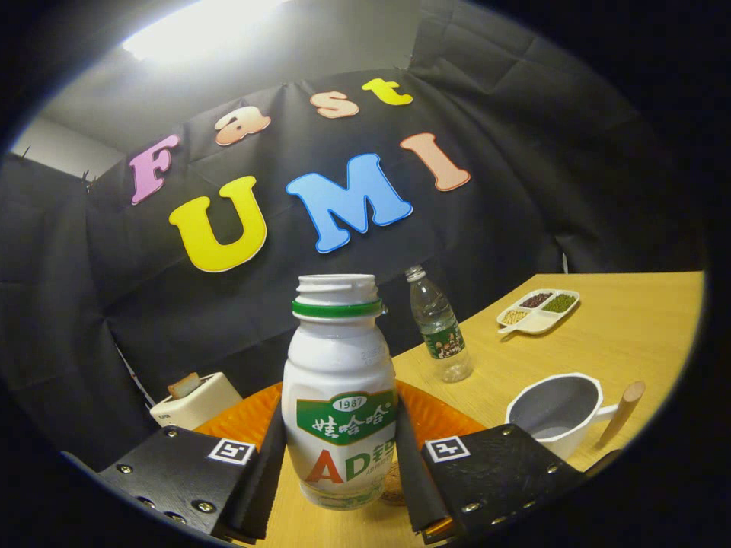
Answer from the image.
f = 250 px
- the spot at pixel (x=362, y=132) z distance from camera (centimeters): 84.7
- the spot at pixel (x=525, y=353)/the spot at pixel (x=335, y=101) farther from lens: spot at pixel (x=335, y=101)
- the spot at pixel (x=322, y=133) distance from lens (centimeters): 81.1
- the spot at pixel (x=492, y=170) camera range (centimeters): 90.6
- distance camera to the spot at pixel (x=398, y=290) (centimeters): 76.2
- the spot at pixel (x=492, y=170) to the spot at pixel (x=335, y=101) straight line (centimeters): 76.9
